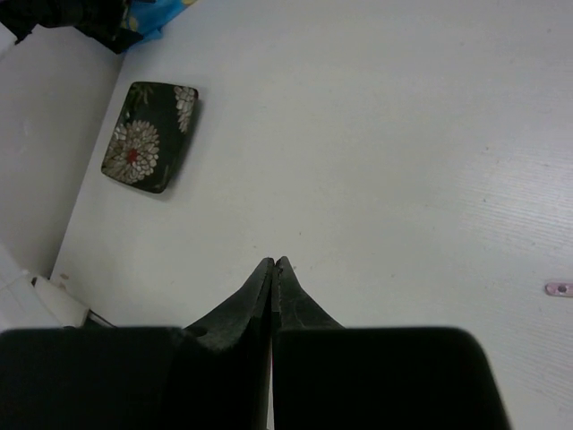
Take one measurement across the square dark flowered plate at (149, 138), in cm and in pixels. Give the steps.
Real size ≈ 19.0 cm
Edges: (132, 185), (169, 84)
Size in the image = √((169 − 132)² + (185 − 84)²) = 108 px
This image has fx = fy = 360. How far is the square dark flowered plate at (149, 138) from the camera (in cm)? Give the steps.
Distance from the camera = focal length × real size ÷ size in the image = 360 × 19.0 ÷ 108 = 63.3 cm
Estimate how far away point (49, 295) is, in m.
0.704
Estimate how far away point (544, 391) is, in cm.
32.9
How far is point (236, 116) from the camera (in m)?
0.562
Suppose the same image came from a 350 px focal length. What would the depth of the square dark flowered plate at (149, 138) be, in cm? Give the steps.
Distance from the camera = focal length × real size ÷ size in the image = 350 × 19.0 ÷ 108 = 61.6 cm
